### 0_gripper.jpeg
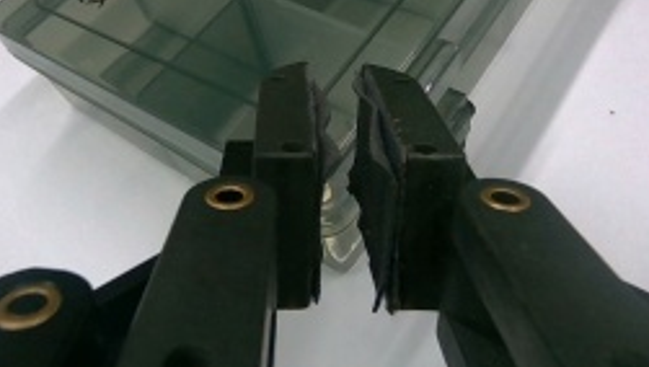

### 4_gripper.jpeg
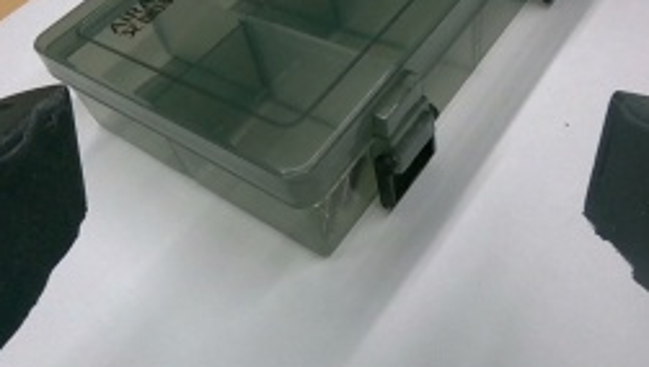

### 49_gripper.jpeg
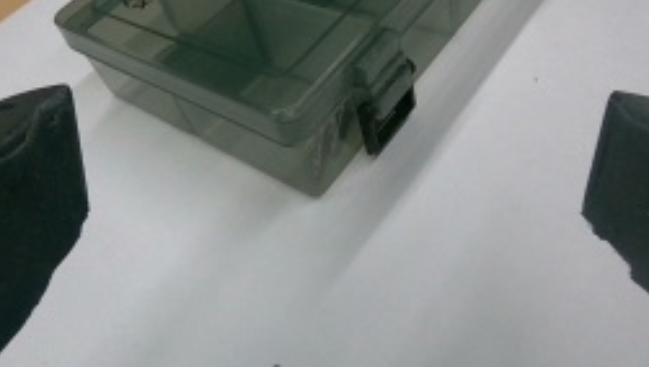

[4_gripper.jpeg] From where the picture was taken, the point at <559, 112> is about 19.8 centimeters away.
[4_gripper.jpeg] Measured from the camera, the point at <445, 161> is 19.4 centimeters away.
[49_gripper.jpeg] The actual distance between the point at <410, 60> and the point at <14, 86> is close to 21.3 centimeters.
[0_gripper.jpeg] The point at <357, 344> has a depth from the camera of 14.9 centimeters.
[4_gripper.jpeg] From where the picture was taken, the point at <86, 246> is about 19.9 centimeters away.
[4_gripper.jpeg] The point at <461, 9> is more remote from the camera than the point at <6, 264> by 10.5 centimeters.
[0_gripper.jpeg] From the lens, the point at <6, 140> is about 20.4 centimeters away.
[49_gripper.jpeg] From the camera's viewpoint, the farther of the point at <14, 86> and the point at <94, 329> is the point at <14, 86>.
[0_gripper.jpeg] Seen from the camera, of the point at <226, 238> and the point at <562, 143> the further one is the point at <562, 143>.
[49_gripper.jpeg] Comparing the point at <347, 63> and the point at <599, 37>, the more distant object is the point at <599, 37>.
